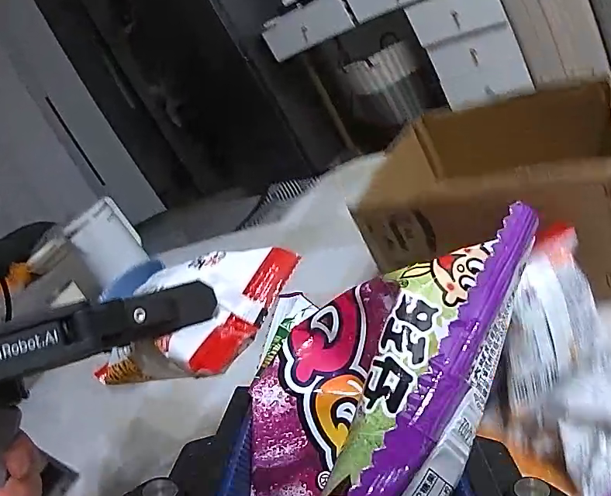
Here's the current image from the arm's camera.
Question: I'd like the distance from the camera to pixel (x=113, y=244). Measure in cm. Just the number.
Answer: 114.8

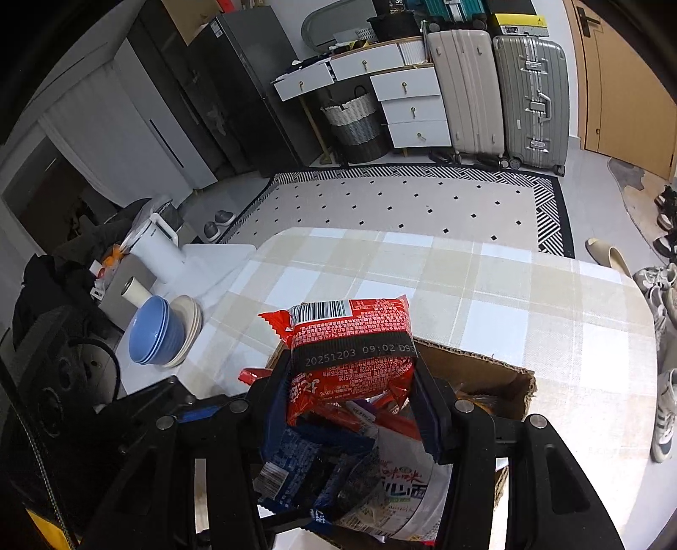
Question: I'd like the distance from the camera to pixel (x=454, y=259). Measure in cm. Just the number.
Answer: 35.3

